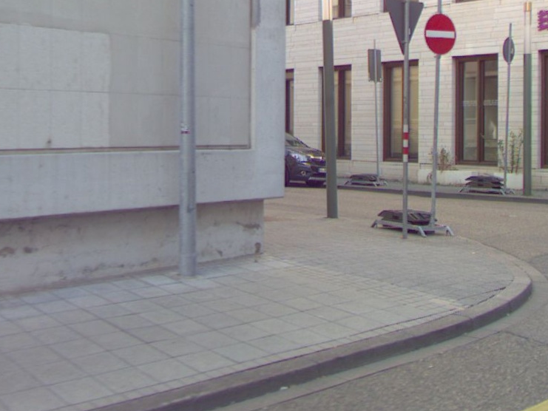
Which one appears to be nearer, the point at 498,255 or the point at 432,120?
the point at 498,255

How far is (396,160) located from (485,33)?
4446 millimetres

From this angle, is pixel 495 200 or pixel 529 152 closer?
pixel 495 200

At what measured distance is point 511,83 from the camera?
20688 millimetres

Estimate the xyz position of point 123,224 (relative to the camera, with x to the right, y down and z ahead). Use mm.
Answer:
(-1389, 172, 6692)

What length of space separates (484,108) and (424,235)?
40.0 ft

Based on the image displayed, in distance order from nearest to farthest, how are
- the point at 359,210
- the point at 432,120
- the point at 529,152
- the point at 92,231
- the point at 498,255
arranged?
the point at 92,231, the point at 498,255, the point at 359,210, the point at 529,152, the point at 432,120

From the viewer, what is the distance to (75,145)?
611 cm

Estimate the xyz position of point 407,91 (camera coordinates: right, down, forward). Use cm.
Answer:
(399, -341, 2323)

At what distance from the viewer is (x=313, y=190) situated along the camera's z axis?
1849 cm

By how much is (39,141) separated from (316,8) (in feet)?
66.3

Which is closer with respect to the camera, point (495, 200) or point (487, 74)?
point (495, 200)

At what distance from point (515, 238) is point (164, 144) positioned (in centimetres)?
604

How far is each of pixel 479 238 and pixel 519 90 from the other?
36.0 feet

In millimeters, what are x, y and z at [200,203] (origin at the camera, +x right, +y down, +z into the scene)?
(-746, -18, 7388)

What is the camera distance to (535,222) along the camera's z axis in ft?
41.7

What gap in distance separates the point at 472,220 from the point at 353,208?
2.46m

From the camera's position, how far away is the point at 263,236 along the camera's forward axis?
9516 millimetres

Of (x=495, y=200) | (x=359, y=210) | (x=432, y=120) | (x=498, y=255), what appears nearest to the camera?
(x=498, y=255)

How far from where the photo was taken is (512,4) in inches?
812

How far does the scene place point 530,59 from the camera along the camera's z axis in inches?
803

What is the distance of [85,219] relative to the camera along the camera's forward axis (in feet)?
20.9

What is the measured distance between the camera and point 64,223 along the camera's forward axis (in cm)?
620
